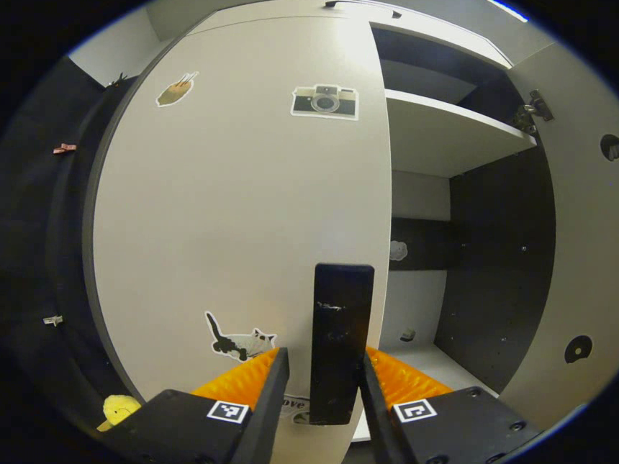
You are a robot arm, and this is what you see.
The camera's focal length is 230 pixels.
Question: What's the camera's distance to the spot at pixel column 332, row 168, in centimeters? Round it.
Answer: Estimated at 15 cm.

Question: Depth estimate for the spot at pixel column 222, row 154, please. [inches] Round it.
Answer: The camera is 6 in from the spot at pixel column 222, row 154.

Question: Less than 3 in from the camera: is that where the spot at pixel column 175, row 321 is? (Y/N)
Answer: N

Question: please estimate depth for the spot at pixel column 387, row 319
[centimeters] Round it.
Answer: Approximately 45 cm.

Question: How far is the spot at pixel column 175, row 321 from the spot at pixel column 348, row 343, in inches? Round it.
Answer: Approximately 5 in.

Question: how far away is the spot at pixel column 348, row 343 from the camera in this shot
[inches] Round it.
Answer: 4 in or so.

